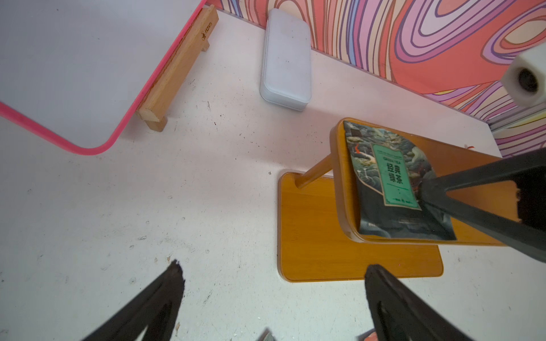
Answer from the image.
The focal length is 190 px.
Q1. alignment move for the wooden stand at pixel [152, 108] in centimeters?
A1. 12.7 left, then 5.0 up

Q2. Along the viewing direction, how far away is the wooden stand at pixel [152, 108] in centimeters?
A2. 19.9

